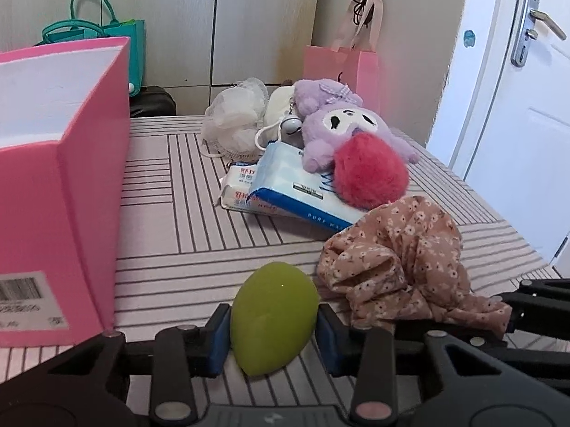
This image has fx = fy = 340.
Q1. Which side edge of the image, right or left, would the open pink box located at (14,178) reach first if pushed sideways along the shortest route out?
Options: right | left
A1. left

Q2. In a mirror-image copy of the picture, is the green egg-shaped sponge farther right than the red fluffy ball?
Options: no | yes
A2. yes

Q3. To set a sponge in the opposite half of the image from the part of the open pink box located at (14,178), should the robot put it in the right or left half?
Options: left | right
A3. right

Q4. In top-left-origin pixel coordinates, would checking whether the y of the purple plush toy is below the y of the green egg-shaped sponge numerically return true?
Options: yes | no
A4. yes

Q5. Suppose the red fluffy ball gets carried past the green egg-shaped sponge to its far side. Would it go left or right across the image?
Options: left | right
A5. left

